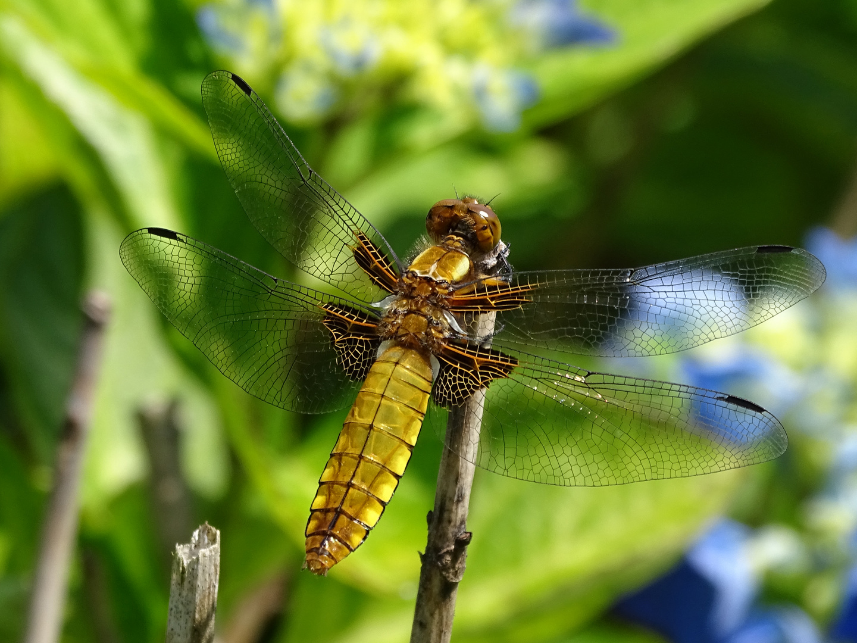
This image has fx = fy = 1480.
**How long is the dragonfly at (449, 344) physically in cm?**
approx. 6.6 cm

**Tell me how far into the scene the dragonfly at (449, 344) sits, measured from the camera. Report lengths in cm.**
approx. 14.0 cm

